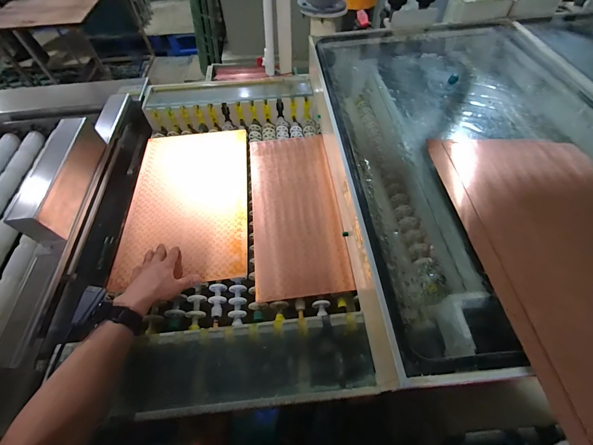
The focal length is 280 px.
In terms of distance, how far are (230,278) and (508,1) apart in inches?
45.82

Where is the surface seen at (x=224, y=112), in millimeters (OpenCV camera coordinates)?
(-241, -370, 928)

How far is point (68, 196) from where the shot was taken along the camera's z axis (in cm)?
59.4

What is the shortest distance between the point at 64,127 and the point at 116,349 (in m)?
0.55

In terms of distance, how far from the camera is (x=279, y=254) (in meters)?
0.64

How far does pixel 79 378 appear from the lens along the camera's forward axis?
0.38 m

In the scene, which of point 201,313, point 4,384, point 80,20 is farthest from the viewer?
point 80,20

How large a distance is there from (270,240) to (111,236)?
0.45m

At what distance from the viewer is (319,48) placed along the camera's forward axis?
2.798ft

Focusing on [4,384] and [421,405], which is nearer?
[4,384]

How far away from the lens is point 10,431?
0.32 m

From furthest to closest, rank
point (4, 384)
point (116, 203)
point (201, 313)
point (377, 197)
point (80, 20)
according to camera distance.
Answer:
point (80, 20) → point (116, 203) → point (377, 197) → point (201, 313) → point (4, 384)

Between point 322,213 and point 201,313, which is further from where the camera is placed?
point 322,213

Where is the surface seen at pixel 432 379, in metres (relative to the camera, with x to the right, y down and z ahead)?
(0.166, 0.192, 0.338)

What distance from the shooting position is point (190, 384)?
1.562 feet

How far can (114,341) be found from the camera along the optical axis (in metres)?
0.43

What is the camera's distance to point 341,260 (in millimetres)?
636

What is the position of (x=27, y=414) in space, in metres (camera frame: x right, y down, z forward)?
(-0.325, 0.232, 0.333)

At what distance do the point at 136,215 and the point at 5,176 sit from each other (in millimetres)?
479

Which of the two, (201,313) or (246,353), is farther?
(201,313)

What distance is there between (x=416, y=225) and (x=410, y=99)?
33.6 cm

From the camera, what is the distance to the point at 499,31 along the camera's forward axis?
35.02 inches

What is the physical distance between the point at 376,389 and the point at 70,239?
67.1cm
